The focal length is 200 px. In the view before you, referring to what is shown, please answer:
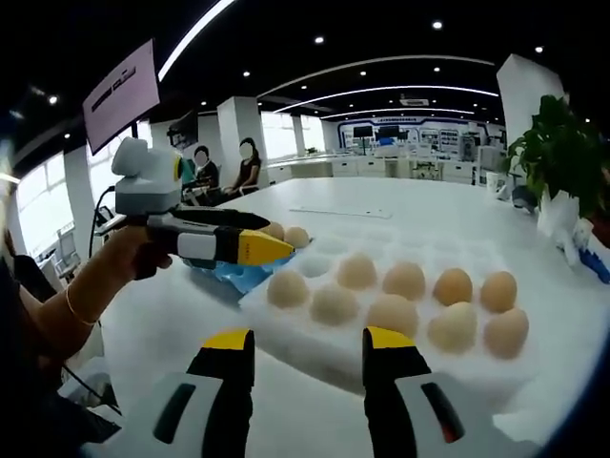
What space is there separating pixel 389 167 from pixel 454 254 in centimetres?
272.4

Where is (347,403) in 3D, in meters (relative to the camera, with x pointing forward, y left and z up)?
(0.112, -0.030, -0.127)

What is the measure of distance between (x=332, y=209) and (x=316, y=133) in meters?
6.388

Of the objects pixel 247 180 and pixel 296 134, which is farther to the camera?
pixel 296 134

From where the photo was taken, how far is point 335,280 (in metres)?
0.213

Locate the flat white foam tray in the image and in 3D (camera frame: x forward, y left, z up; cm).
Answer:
(315, 349), at (14.3, -0.5, -9.0)

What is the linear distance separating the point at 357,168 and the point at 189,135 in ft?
7.049

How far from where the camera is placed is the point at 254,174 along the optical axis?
91.85 inches

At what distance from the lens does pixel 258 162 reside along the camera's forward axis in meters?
2.384

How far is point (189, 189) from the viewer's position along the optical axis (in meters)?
1.974

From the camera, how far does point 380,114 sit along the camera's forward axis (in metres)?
5.646

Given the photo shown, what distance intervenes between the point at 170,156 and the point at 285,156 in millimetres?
6203

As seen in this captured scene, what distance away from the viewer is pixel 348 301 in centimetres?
16.4

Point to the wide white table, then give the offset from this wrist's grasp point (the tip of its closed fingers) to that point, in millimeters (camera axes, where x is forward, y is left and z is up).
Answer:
[181,325], offset (74, 173, -58)

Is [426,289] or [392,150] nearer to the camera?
[426,289]

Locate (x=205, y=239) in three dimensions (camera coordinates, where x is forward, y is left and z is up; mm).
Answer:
(150, 84, -3)

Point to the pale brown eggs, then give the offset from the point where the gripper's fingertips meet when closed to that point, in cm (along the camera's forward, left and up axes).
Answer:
[404,281], offset (4.3, -7.9, 1.3)

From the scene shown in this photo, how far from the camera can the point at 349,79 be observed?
3.721m

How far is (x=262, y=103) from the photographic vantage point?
4.740 meters

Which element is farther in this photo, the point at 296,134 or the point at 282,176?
the point at 296,134
